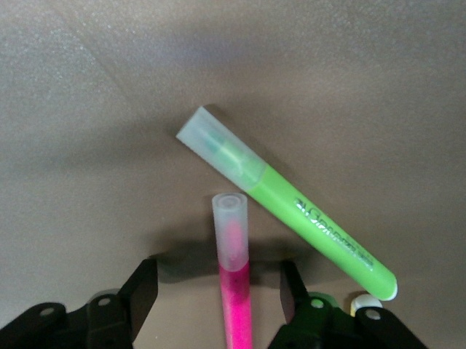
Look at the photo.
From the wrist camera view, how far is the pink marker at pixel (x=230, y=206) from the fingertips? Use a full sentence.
The pink marker at pixel (x=230, y=206) is located 0.064 m from the end effector's fingertips.

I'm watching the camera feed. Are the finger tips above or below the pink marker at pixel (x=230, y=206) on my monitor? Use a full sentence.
In the camera image, the finger tips are below the pink marker at pixel (x=230, y=206).

